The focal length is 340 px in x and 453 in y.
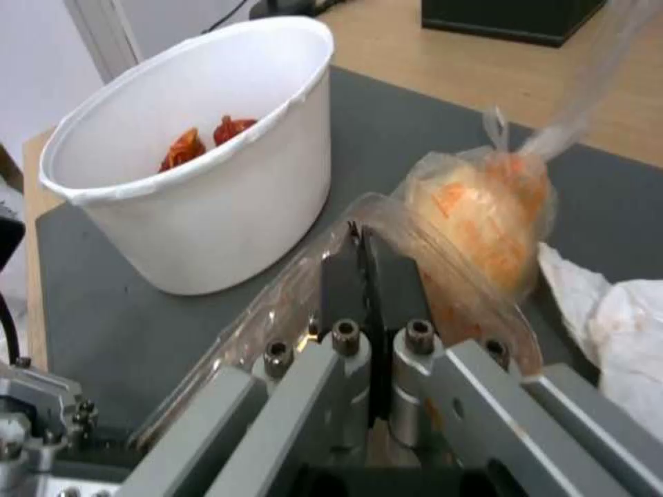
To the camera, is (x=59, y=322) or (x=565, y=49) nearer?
(x=59, y=322)

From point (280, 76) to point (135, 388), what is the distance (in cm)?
25.0

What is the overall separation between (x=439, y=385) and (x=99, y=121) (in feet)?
1.14

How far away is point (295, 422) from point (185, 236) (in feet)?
0.58

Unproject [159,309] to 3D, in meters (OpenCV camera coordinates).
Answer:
(-0.136, 0.036, 0.264)

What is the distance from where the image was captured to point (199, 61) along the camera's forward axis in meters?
0.36

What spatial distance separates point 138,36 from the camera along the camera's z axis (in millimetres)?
851

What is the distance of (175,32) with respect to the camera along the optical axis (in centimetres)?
90.6

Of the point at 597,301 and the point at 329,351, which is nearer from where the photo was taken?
the point at 329,351

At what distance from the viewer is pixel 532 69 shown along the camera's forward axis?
0.37 metres

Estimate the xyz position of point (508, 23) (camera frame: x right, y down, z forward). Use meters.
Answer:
(0.226, -0.217, 0.433)

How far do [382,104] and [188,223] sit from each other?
256 mm

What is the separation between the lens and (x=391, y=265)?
0.390ft

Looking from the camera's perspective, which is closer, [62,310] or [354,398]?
[354,398]

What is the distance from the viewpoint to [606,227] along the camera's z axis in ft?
0.72

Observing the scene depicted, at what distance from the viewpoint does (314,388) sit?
73 mm

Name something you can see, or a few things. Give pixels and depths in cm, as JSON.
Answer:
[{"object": "crumpled white tissue", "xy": [614, 330], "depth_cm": 15.7}]

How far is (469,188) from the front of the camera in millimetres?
181
